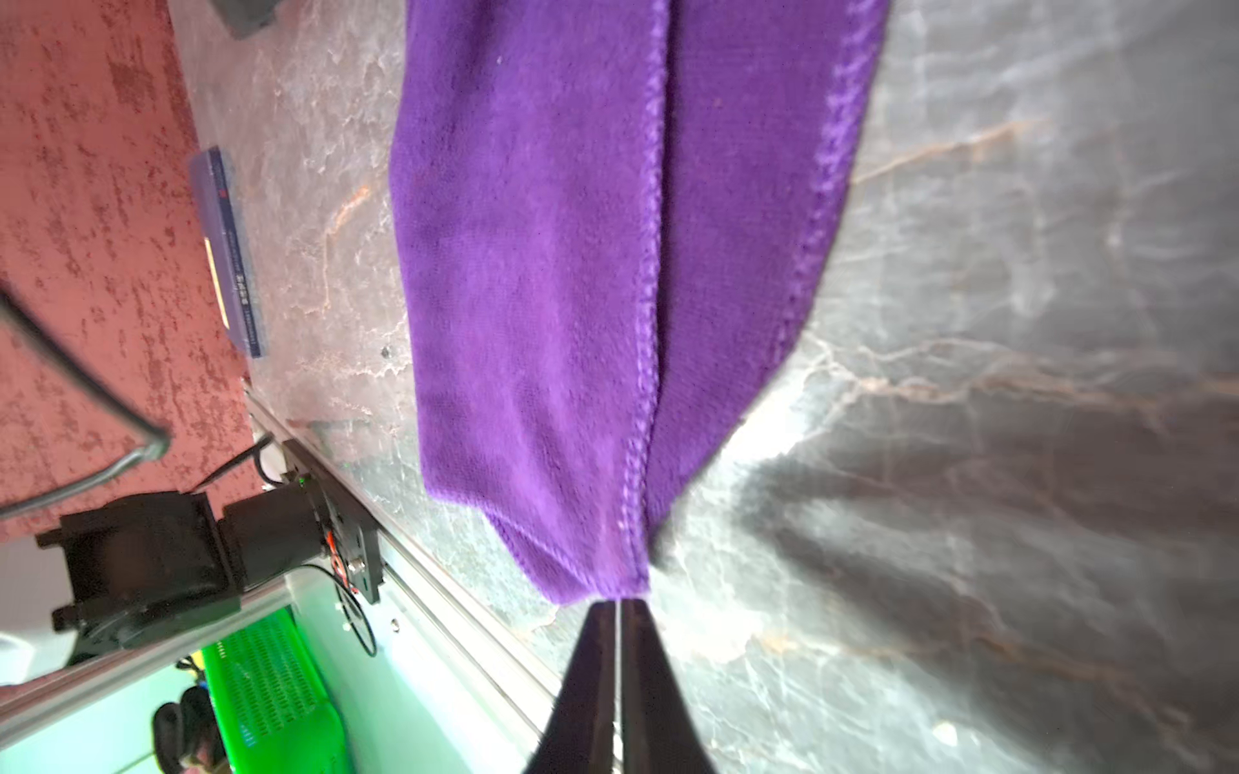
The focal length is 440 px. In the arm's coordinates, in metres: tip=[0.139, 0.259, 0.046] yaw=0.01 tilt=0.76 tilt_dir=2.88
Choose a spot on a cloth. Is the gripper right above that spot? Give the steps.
Cloth: at (621, 146)
Spot straight below the gripper: (705, 545)
Error right in the picture ≈ -0.021 m
Error up in the picture ≈ 0.096 m
Picture right, in the arm's axes = (cos(yaw), sin(yaw)) = (cos(0.01), sin(0.01)) = (1.000, 0.010)
Picture up, in the arm's axes = (-sin(yaw), cos(yaw)) = (-0.010, 1.000)
Move = error right × picture right + error up × picture up = -0.021 × (1.000, 0.010) + 0.096 × (-0.010, 1.000) = (-0.022, 0.096) m
Goal = tip + move = (0.139, 0.259) + (-0.022, 0.096) = (0.117, 0.355) m
Length of the move = √((-0.022)² + 0.096²) = 0.098 m
Lined up (within 0.02 m)? 0.098 ≥ 0.02, so no
